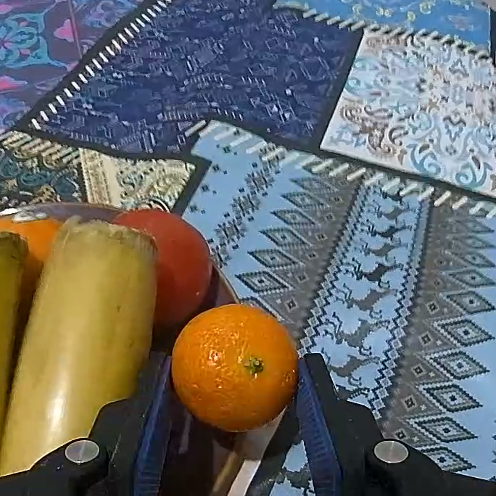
The physical width of the small orange at <233, 360> comes out to 1.2 inches.
The camera depth at the small orange at <233, 360> is 4.0 inches.
Going straight from the brown plate at <204, 461> to the small orange at <233, 360> covers 1.9 inches.
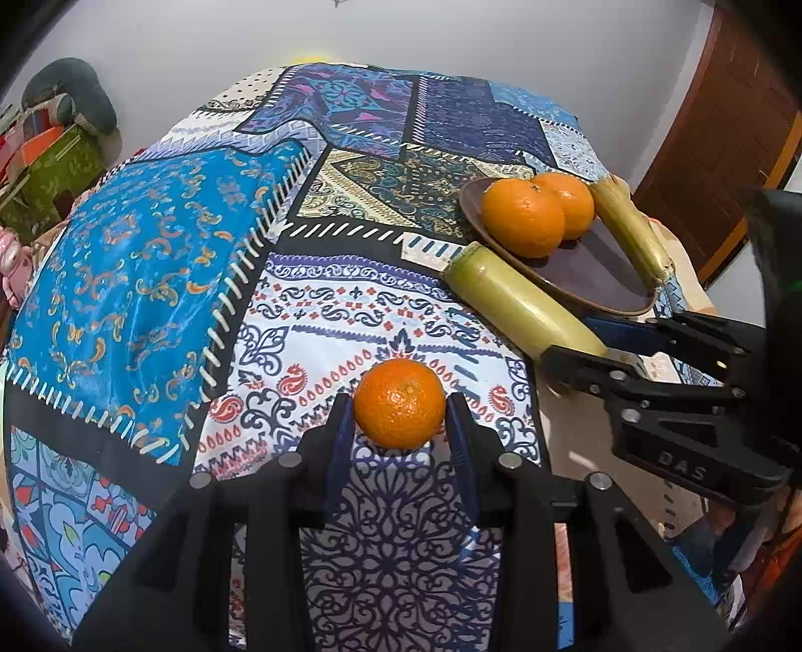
The camera depth at the small orange at <399, 399> is 4.1 inches.
Going straight from the dark round plate at <589, 270> to the patchwork cloth at <232, 277> covers 10.3 inches.
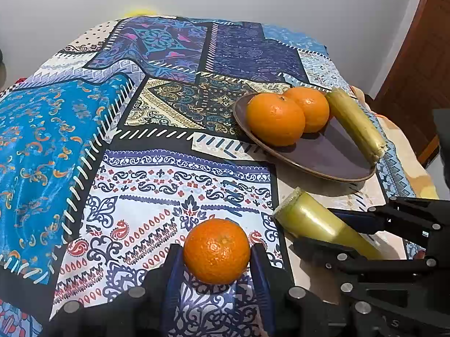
The camera depth at the small orange at <216, 248> is 4.1 inches.
Going straight from the dark brown plate at <328, 154> to the large orange at <275, 118> covers 3.7 inches.
